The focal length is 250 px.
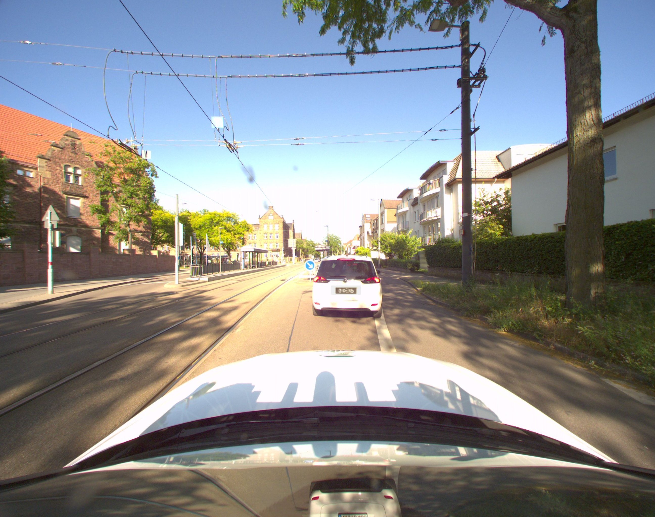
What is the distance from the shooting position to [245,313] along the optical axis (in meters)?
6.99

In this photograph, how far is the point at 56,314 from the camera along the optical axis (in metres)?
7.49

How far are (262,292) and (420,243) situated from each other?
71.3 ft

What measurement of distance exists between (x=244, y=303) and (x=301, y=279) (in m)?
7.62

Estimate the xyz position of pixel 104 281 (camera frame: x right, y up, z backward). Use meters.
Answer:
(-17.34, -1.80, -18.68)

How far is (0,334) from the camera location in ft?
18.1

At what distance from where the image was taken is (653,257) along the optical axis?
5985mm

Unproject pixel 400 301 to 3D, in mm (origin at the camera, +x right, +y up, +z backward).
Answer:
(2479, -1580, -8905)

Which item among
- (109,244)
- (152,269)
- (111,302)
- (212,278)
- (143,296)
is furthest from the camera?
(109,244)

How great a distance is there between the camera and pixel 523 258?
32.6 feet

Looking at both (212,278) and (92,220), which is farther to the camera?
(92,220)

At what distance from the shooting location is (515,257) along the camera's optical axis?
34.0 ft

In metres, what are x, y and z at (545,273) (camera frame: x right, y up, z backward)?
(5.19, -0.39, -5.96)

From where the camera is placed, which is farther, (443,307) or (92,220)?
(92,220)

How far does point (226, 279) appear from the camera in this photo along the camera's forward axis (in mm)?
19735

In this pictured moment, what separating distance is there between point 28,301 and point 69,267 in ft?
38.5

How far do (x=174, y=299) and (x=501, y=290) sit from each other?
11253 mm

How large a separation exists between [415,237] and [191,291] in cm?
2412

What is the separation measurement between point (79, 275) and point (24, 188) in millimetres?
19585

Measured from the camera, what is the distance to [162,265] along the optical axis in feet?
102

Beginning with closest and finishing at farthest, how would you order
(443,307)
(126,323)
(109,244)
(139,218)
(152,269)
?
(126,323) < (443,307) < (152,269) < (139,218) < (109,244)

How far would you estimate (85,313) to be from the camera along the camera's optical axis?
301 inches

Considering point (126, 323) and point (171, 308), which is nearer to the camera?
point (126, 323)
